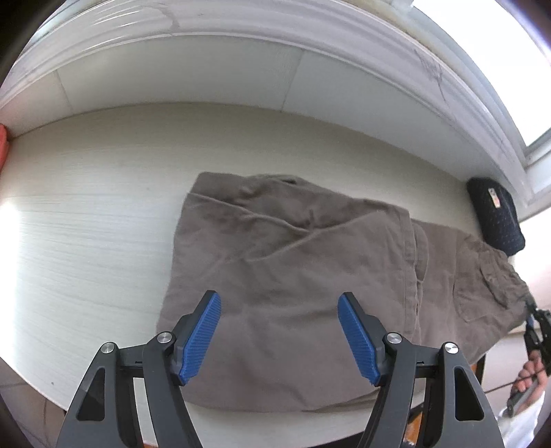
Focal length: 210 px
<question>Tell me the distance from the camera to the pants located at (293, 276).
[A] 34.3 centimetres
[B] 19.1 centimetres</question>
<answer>B</answer>
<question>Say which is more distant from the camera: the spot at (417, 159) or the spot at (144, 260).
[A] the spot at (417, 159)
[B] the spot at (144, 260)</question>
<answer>A</answer>
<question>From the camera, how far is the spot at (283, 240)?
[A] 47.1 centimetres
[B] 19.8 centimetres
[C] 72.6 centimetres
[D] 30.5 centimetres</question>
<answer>B</answer>
